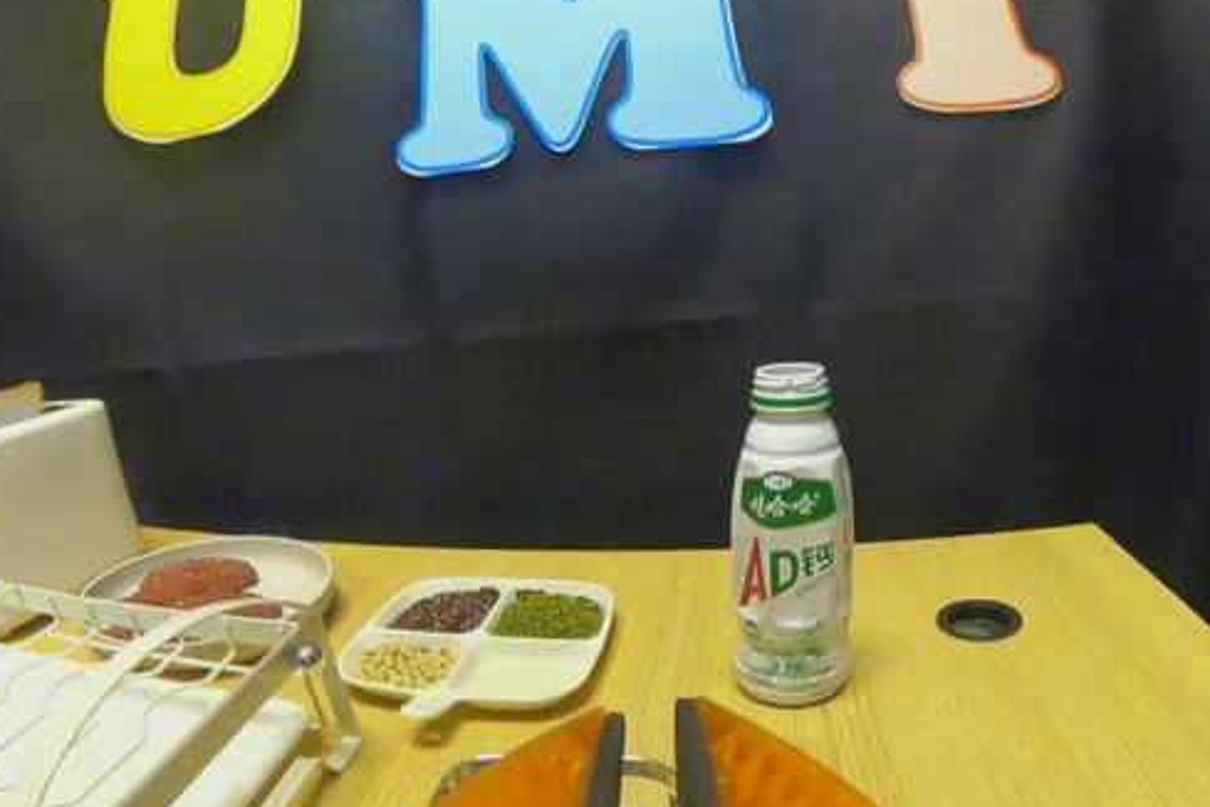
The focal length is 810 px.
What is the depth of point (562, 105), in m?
0.687
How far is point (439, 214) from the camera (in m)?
0.711
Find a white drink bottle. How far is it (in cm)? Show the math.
Position in the image: (795, 533)
Endpoints: (731, 533), (854, 533)
Size in pixels = 854 - 731 = 123 px
Real size: about 5.8 cm
Depth = focal length * real size / size in pixels = 810 * 5.8 / 123 = 38.2 cm
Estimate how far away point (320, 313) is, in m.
0.733
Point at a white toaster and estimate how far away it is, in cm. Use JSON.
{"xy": [6, 488], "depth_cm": 44.3}
